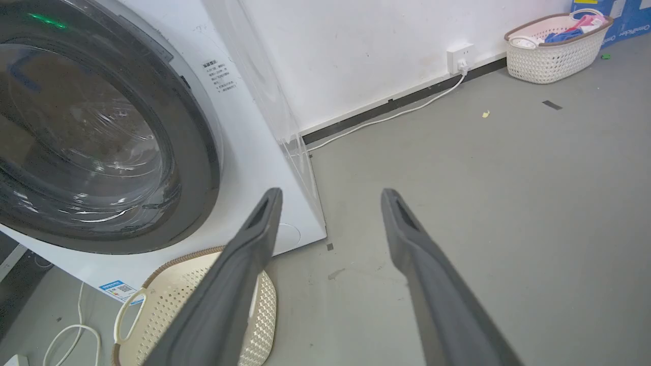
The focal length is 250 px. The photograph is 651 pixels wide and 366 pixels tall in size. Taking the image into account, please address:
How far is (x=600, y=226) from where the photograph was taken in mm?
475

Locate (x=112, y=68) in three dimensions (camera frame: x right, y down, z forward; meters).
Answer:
(-0.278, -0.148, 0.316)

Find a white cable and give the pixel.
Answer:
(386, 118)

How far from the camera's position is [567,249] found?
0.472 meters

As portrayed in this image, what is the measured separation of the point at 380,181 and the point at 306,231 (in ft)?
0.980

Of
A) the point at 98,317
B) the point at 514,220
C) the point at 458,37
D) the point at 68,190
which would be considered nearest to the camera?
the point at 68,190

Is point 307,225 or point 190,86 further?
point 307,225

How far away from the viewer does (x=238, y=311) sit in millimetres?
66

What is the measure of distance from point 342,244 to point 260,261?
0.596 m

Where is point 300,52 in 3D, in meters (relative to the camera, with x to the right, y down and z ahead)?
(-0.084, -0.457, 0.881)

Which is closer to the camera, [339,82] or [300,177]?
[300,177]

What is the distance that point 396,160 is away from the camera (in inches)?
32.51

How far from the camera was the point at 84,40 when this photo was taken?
0.289 metres

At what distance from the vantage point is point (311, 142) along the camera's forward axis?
1090 millimetres

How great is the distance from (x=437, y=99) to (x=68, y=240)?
3.929ft

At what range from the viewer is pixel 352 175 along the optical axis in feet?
2.789

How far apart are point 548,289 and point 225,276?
59.8 cm

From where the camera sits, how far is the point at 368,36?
0.881m
